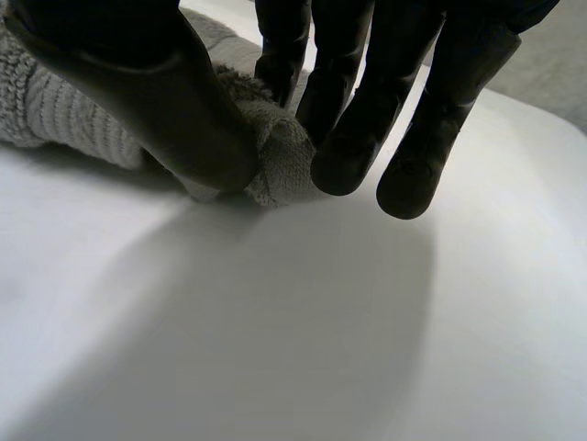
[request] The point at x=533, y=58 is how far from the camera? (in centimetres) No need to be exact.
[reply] 52 centimeters
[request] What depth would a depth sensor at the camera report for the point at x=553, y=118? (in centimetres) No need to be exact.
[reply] 49 centimeters
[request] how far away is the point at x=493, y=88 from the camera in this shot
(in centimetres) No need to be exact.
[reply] 55 centimeters
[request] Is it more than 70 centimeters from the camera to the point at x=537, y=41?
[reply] no
